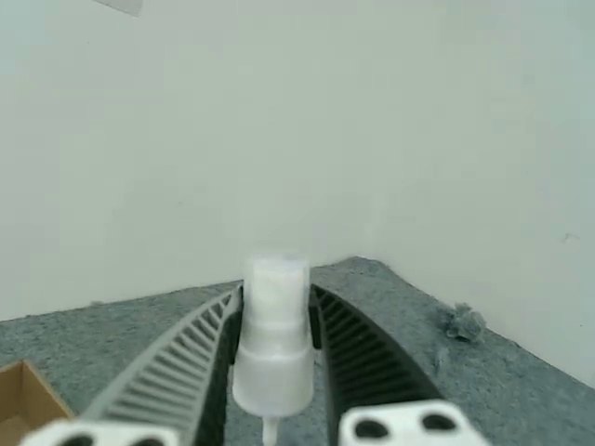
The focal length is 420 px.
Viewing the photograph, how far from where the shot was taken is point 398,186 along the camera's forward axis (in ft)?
2.40

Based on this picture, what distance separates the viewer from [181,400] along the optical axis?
0.08m

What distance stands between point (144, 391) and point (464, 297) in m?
0.67

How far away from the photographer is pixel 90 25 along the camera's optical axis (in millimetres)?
402

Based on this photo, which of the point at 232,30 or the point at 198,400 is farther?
the point at 232,30

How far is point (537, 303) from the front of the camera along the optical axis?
0.59 m

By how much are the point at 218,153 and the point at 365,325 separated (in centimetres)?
47.1

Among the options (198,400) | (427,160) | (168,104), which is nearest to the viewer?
(198,400)

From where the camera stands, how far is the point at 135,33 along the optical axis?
0.43 m

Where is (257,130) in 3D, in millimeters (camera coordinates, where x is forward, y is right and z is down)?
(564, -43, -121)

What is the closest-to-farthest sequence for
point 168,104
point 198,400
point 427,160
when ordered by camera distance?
1. point 198,400
2. point 168,104
3. point 427,160

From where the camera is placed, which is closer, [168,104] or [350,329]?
[350,329]

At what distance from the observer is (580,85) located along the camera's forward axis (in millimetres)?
522

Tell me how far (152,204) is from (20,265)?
155 mm

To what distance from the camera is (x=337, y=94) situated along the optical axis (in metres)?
0.61

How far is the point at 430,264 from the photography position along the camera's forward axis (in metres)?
0.71

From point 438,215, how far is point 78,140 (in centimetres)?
52.8

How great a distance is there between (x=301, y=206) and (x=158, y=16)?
1.126 ft

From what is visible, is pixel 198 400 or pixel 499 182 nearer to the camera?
pixel 198 400

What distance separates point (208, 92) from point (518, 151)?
1.376 ft

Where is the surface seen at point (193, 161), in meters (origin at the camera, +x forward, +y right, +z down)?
(0.534, -0.121, -0.076)

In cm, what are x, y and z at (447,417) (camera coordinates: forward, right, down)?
(7.2, 2.7, 3.4)

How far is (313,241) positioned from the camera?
2.409ft
